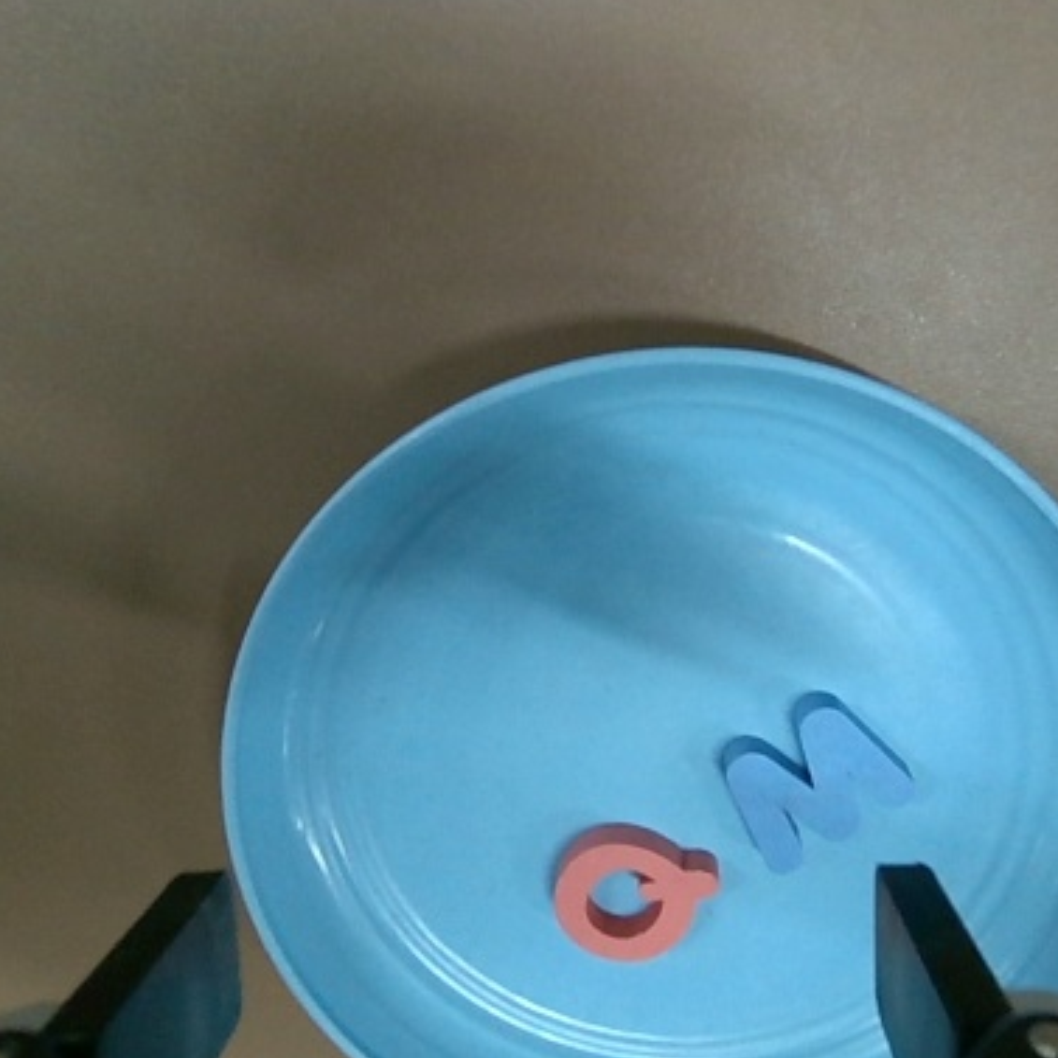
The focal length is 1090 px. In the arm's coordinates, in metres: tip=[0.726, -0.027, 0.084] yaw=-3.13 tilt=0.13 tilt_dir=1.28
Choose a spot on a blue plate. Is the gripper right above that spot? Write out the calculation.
Blue plate: at (587, 579)
Going straight down, the gripper lands at: (590, 670)
Offset right in the picture ≈ 0.000 m
Offset up in the picture ≈ 0.021 m
Picture right, in the arm's axes = (cos(yaw), sin(yaw)) = (cos(-3.13), sin(-3.13)) = (-1.000, -0.012)
Picture up, in the arm's axes = (-sin(yaw), cos(yaw)) = (0.012, -1.000)
Move = offset right × picture right + offset up × picture up = 0.000 × (-1.000, -0.012) + 0.021 × (0.012, -1.000) = (0.000, -0.021) m
New position = tip + move = (0.726, -0.027) + (0.000, -0.021) = (0.726, -0.048) m
Length of the move = √(0.000² + (-0.021)²) = 0.021 m
Lined up (within 0.02 m)? 0.021 ≥ 0.02, so no
